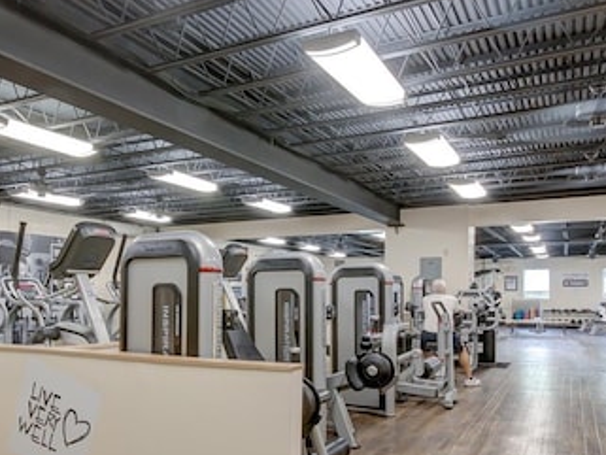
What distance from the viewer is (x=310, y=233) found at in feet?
41.5

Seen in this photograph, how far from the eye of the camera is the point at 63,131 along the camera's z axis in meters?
6.68

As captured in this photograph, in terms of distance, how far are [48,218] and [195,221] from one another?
3.62 m

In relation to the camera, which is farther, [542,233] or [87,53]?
[542,233]

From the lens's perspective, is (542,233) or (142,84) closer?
(142,84)

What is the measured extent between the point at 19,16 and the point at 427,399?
5700 mm

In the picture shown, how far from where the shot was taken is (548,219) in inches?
437

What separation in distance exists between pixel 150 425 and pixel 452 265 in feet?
31.5

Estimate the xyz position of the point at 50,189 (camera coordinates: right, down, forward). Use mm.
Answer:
(-4501, -664, 9577)

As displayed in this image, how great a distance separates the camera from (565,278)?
22762mm

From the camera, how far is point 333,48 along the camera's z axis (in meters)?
3.77

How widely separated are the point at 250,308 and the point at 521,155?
522cm

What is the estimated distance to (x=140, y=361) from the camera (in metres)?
2.70

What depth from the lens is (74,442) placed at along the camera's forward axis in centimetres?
283

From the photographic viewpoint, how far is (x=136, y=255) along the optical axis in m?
3.38

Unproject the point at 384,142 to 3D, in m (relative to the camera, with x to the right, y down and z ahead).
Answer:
(0.98, -1.05, 7.54)

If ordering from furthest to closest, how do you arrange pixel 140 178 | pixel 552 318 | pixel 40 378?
pixel 552 318
pixel 140 178
pixel 40 378

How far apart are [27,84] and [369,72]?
8.10ft

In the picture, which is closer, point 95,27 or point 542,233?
point 95,27

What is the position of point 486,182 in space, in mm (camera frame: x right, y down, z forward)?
(2938, -694, 9949)

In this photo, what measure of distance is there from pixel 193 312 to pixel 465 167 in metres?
6.72

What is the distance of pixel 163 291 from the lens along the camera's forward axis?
330cm

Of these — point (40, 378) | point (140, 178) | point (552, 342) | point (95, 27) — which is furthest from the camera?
point (552, 342)
